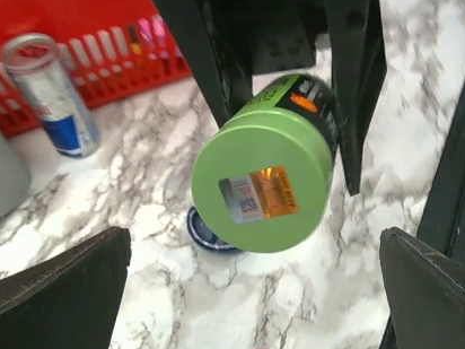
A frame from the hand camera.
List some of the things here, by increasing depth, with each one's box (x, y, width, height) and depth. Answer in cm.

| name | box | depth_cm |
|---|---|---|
| silver blue can | [1, 33, 99, 124] | 40.7 |
| dark blue round lid | [187, 207, 53, 46] | 43.8 |

